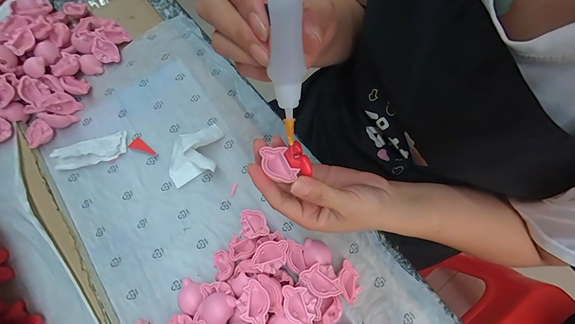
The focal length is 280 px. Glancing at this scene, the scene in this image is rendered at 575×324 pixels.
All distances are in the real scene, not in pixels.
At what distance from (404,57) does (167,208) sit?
286 millimetres

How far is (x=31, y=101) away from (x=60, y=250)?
0.186 meters

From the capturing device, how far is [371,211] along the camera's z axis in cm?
21.9

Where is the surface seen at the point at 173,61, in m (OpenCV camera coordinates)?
(-0.149, -0.131, 0.359)

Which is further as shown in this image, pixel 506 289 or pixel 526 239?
pixel 506 289

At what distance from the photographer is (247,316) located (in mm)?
233

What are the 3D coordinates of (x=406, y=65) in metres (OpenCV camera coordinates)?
(0.111, -0.090, 0.257)

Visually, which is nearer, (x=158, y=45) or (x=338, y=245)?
(x=338, y=245)

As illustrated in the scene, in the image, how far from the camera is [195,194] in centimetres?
30.4

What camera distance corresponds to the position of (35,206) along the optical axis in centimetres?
28.9

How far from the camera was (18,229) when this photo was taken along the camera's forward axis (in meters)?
0.285

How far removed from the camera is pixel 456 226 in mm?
265

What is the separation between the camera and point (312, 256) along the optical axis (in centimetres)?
26.4

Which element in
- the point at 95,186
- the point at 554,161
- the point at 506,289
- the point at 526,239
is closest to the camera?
the point at 554,161

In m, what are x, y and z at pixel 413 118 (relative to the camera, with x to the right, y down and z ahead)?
(0.124, -0.043, 0.269)

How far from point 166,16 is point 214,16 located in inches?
13.01

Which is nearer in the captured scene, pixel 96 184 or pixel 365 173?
pixel 365 173

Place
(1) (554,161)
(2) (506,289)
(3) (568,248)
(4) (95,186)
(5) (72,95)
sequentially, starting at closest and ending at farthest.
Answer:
(1) (554,161) < (3) (568,248) < (4) (95,186) < (5) (72,95) < (2) (506,289)

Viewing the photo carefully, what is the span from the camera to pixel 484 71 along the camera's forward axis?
19.0 centimetres

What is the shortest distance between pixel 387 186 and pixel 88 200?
0.320 m

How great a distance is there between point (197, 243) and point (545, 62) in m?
0.318

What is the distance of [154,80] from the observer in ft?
1.155

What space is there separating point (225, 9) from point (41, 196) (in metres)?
0.301
